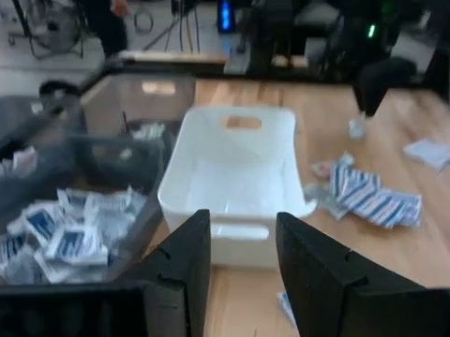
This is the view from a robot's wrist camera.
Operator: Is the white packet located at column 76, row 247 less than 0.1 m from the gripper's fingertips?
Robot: No
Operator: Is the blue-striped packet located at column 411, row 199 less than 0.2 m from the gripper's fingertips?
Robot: No
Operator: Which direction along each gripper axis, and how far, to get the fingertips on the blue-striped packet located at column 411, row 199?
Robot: 0.217 m to the right; 0.098 m down; 0.229 m forward
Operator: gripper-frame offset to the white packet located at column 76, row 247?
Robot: 0.138 m to the left; 0.101 m down; 0.134 m forward
